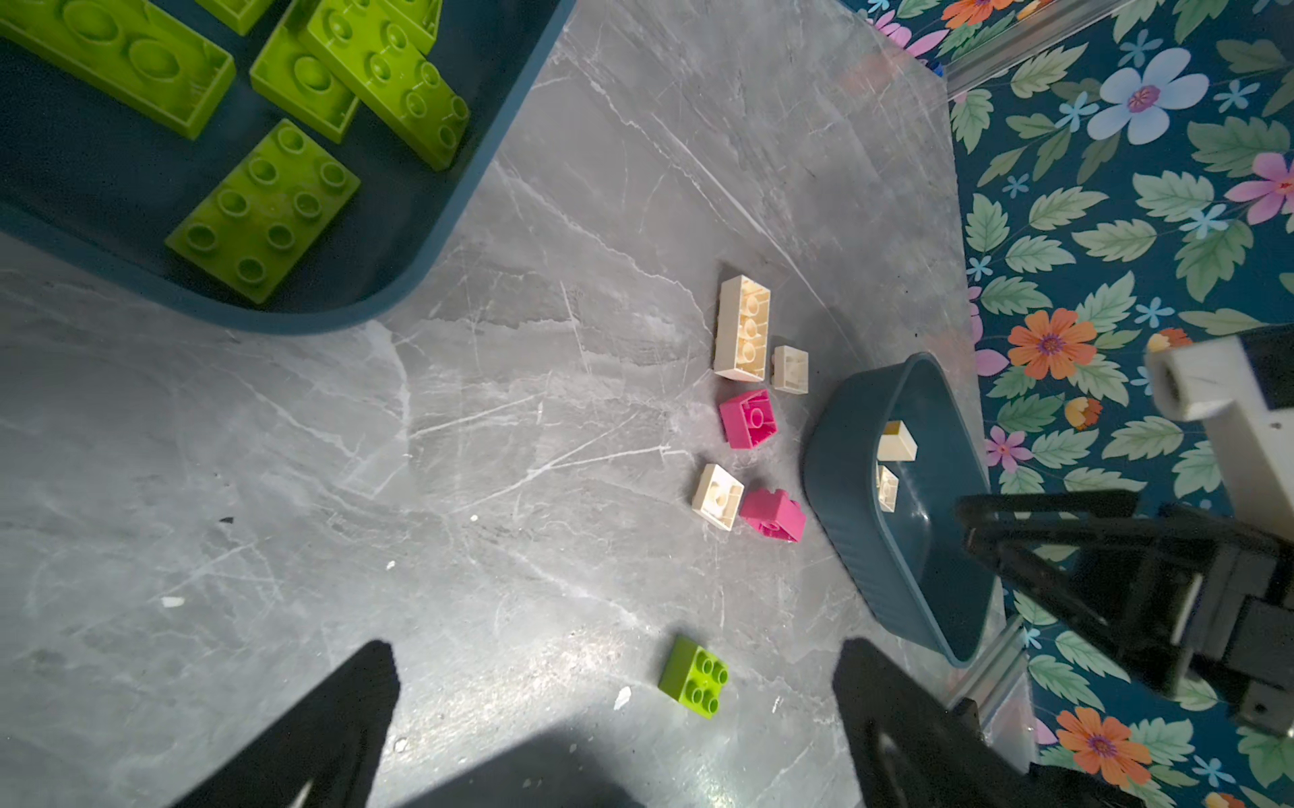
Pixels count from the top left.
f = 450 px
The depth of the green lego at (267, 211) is 171 mm.
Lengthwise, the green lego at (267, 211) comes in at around 62 mm.
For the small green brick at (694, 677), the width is 38 mm.
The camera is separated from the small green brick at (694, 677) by 273 mm.
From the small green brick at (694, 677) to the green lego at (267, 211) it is 302 mm.
